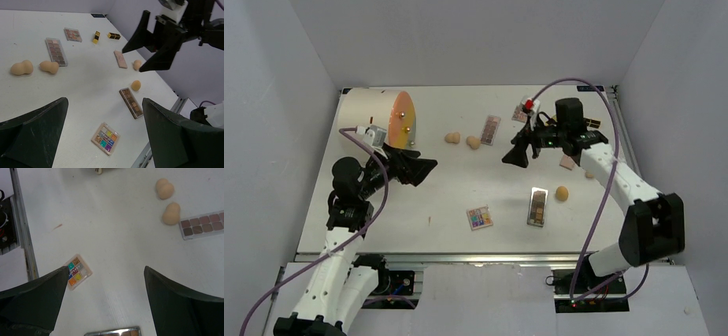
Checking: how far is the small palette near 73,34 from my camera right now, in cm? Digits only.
61.2
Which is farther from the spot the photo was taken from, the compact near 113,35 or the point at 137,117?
compact near 113,35
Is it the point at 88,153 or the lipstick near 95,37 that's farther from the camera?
lipstick near 95,37
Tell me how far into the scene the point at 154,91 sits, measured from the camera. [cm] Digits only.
68.6
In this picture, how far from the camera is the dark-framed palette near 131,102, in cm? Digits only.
55.3
